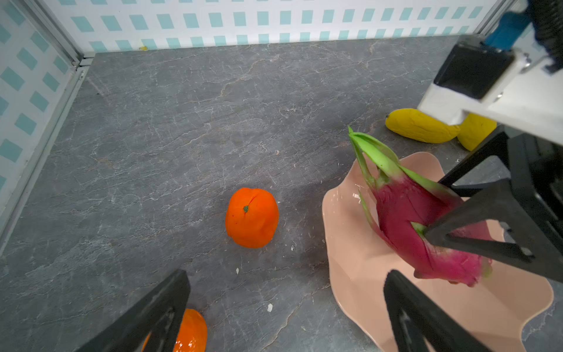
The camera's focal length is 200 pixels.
As viewed by the camera, the gripper fingers sit, relative to the fruit bowl @ [493, 308], on the left.
Considering the dragon fruit @ [413, 199] and the smooth yellow fruit @ [407, 122], the object closer to the gripper's fingertips is the dragon fruit.
direction to move the dragon fruit @ [413, 199] to reach the orange fruit @ [253, 213], left or right: left
Along the camera's depth axis, the fruit bowl @ [493, 308] relative to the smooth yellow fruit @ [407, 122] is closer.
the depth move for the smooth yellow fruit @ [407, 122] to reach the orange fruit @ [253, 213], relative to the camera, is closer
